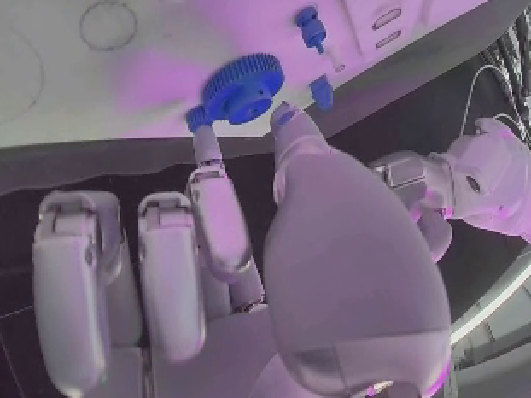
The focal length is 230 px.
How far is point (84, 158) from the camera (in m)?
0.150
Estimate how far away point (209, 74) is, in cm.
13.5
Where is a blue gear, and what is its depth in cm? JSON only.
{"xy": [243, 89], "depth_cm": 14.5}
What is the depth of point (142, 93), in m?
0.118
